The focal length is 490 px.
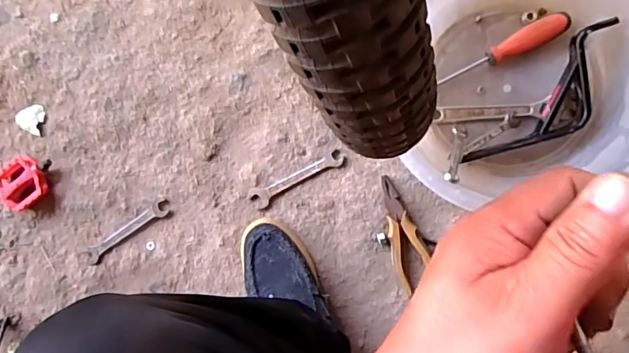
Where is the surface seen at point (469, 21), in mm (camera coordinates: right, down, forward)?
(217, -219, 704)

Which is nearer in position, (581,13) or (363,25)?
(363,25)

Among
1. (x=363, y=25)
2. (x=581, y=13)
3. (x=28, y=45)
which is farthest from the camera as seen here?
(x=28, y=45)

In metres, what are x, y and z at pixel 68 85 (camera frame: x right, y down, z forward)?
(-0.381, -0.141, 0.752)

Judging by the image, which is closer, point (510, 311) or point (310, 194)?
point (510, 311)

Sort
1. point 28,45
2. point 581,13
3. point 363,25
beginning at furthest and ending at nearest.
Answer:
point 28,45 > point 581,13 > point 363,25

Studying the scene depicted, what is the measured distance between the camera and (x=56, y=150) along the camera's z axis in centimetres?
75.6

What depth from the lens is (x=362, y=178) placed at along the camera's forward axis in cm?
71.4

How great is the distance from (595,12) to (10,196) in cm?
87.0

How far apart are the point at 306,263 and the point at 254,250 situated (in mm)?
75

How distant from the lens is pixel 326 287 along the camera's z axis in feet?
2.355

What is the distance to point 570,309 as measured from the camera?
17.6cm

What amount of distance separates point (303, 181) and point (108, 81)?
1.101 ft

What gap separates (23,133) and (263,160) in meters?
0.385

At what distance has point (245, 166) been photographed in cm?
73.9

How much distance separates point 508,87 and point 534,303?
0.569 m

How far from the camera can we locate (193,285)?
2.455ft

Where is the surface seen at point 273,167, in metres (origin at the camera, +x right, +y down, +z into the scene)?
(-0.062, -0.013, 0.734)

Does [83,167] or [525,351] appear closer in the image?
[525,351]

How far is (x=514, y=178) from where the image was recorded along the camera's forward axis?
673 mm

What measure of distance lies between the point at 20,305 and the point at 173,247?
277mm

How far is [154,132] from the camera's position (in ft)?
2.439

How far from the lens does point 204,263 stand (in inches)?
29.19
